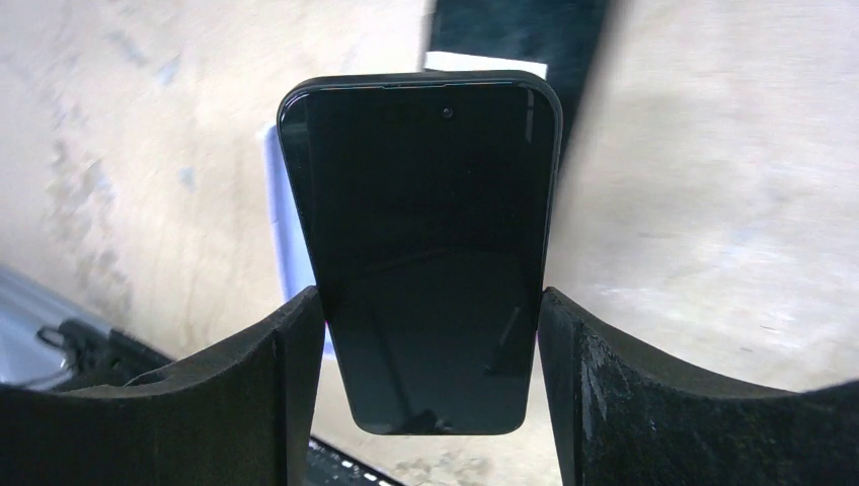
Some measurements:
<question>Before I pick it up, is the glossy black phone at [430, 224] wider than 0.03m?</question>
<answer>yes</answer>
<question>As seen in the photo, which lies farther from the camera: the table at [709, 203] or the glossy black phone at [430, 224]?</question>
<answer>Looks like the table.</answer>
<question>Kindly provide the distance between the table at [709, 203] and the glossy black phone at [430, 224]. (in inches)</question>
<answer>I'd say 5.1in.</answer>
